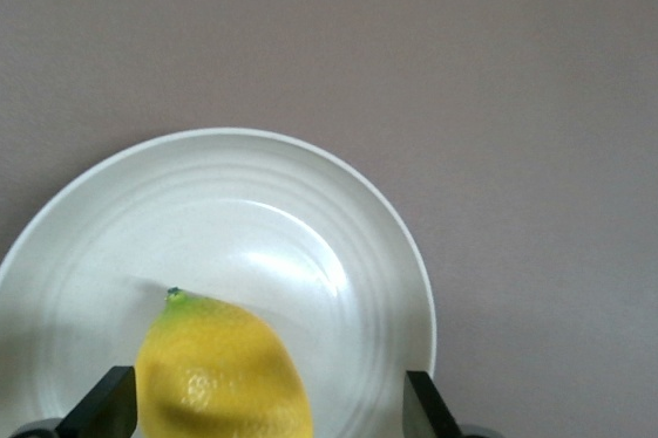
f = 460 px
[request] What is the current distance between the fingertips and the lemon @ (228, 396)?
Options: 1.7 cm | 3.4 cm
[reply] 1.7 cm
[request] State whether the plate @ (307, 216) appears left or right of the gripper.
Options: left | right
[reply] right
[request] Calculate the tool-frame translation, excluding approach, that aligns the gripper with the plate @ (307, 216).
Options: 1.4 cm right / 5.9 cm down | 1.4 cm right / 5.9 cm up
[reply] 1.4 cm right / 5.9 cm up
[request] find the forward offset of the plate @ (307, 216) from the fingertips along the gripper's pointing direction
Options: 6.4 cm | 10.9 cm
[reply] 6.4 cm
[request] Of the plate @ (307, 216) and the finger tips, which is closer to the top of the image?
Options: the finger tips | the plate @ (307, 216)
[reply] the plate @ (307, 216)
